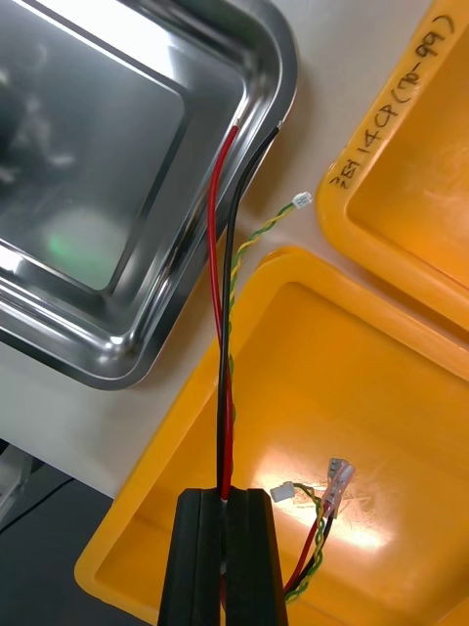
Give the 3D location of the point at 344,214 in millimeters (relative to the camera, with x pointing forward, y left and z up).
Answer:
(186, -57, 47)

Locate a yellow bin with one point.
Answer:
(332,391)

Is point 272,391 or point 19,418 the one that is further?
point 19,418

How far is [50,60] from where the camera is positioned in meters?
0.24

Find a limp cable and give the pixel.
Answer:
[226,441]

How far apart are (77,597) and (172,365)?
951 mm

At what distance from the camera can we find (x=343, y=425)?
299mm

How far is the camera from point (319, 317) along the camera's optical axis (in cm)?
27.3

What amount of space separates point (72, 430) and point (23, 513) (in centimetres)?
61.8

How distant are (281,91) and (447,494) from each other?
12.73 inches

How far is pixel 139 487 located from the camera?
257mm

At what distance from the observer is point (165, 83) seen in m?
0.23

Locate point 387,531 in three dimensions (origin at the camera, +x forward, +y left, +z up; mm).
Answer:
(329, -139, -189)

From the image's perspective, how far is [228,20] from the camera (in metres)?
0.20

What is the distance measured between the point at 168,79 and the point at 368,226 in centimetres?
15.5

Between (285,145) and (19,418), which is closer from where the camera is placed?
(285,145)

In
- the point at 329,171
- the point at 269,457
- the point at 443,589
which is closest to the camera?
the point at 329,171

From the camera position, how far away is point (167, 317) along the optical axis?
25.7 cm

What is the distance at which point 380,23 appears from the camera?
0.21 metres
